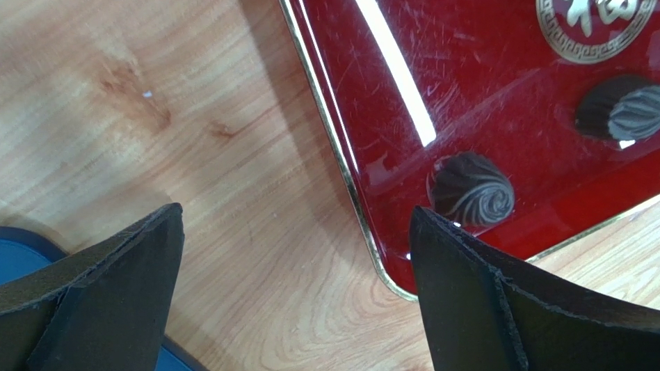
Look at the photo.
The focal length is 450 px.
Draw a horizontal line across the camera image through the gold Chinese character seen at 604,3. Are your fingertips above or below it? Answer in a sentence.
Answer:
In the camera image, the fingertips are below the gold Chinese character seen at 604,3.
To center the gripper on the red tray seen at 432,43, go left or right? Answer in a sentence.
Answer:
To line up with the red tray seen at 432,43, the gripper must shift right.
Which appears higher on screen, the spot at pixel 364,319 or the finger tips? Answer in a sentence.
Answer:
The finger tips are higher in the frame.
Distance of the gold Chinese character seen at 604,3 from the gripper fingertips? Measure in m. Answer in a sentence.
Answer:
The straight-line distance between the gripper tips and the gold Chinese character seen at 604,3 is 0.144 m.
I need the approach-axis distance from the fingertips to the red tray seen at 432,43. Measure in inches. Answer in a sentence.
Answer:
Along the tool axis, the red tray seen at 432,43 sits beyond the tool tip by 2.1 in.
